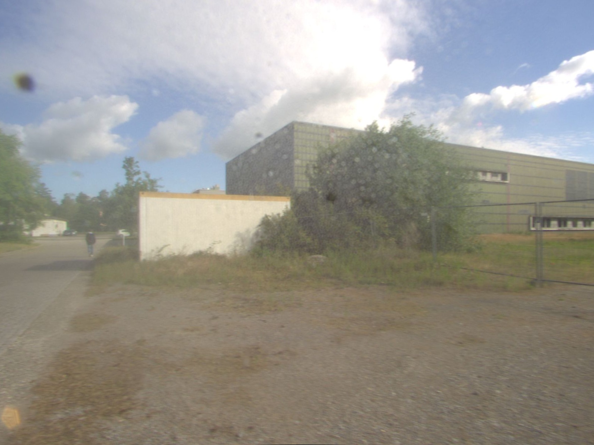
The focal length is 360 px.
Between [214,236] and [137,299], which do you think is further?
[214,236]

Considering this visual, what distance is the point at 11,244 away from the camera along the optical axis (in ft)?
97.1

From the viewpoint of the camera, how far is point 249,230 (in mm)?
15315

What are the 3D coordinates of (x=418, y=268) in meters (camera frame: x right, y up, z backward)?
(3.90, -1.43, -11.62)

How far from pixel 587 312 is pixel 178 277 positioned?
372 inches

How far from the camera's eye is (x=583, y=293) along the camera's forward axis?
795 cm

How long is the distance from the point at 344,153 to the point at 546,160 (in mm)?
42150

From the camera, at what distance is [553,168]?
48.5 m

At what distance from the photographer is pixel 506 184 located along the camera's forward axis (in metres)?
44.2

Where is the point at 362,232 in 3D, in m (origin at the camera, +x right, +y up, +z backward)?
(3.13, -0.45, -17.45)

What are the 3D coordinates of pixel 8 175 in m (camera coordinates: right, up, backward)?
(-21.47, 3.36, -27.41)

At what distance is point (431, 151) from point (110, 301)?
1518 centimetres

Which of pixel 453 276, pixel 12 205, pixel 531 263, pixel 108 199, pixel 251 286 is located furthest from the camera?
pixel 108 199

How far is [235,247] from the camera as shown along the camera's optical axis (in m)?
15.0

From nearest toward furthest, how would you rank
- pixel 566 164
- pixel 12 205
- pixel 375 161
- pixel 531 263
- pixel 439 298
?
1. pixel 439 298
2. pixel 531 263
3. pixel 375 161
4. pixel 12 205
5. pixel 566 164

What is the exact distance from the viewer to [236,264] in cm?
1276

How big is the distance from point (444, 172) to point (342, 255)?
7121 millimetres

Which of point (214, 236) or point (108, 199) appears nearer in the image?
point (214, 236)

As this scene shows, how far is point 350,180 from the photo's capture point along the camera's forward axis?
705 inches

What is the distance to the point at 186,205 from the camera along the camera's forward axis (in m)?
14.3

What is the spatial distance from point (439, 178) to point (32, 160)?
102ft

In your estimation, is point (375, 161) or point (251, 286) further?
point (375, 161)

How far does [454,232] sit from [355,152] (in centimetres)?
581
